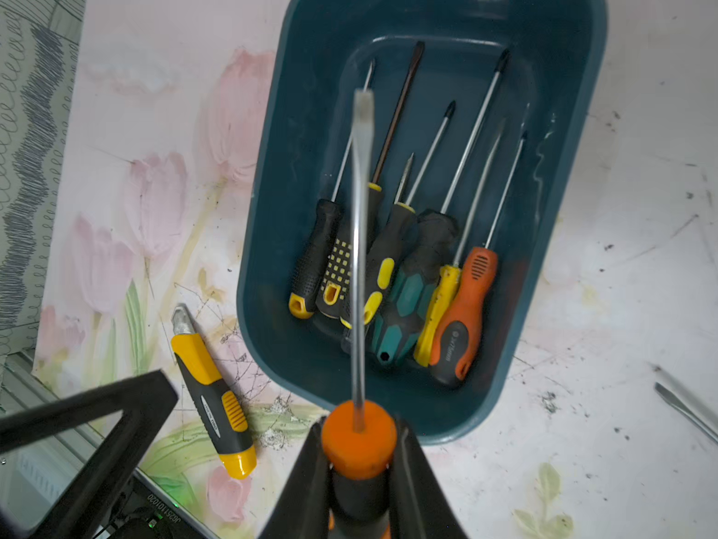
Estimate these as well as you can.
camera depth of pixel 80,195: 34.6 cm
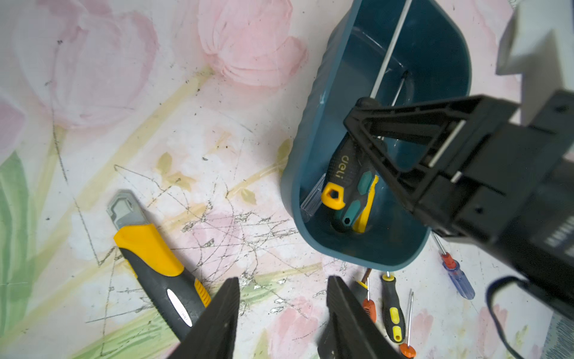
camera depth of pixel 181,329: 17.2 cm
